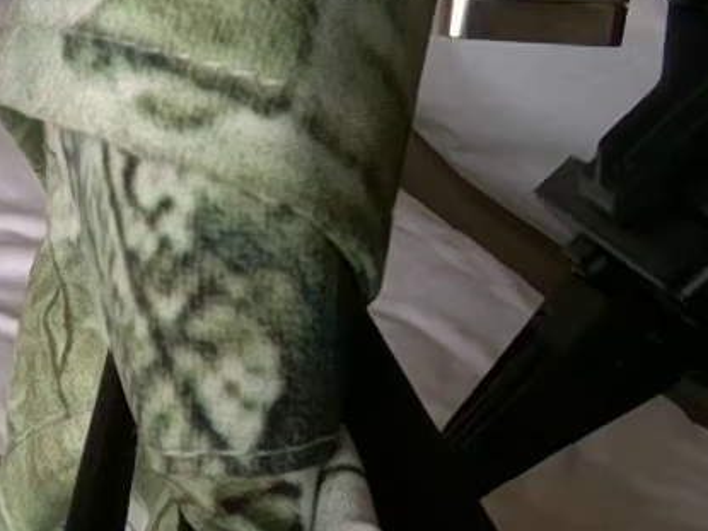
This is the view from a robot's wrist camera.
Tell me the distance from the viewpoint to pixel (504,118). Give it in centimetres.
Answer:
124.8 cm
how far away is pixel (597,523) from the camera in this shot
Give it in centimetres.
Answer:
61.8 cm
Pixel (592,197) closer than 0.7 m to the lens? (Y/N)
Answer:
Y
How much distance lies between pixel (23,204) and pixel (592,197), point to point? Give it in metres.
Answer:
0.454 m
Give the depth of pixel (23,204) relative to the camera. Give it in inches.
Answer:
26.3 in
